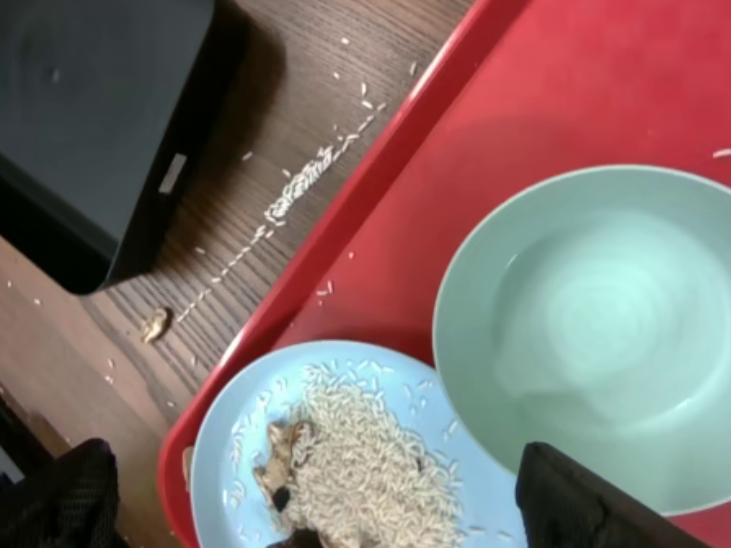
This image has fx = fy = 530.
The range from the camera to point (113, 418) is 331 millimeters.
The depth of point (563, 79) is 226 millimeters.
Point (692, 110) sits 213 millimeters from the camera.
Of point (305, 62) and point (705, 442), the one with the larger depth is point (305, 62).
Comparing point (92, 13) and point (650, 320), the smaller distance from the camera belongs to point (650, 320).
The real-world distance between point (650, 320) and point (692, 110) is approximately 83 millimeters.
